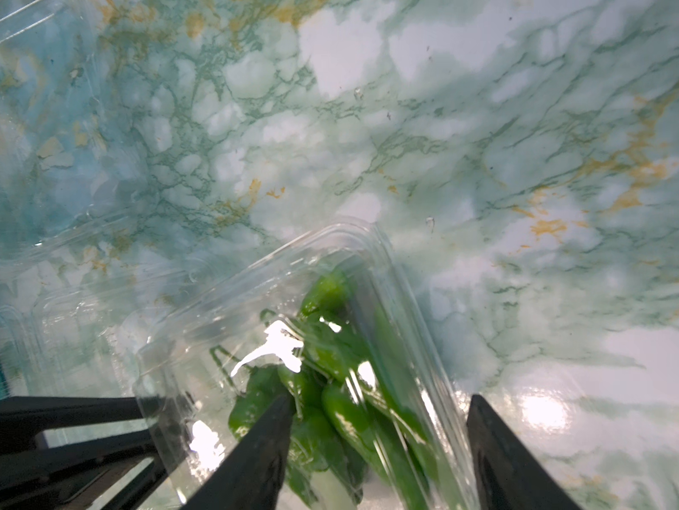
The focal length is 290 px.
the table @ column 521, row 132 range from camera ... 11.6cm
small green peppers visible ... true
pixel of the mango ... no mango visible
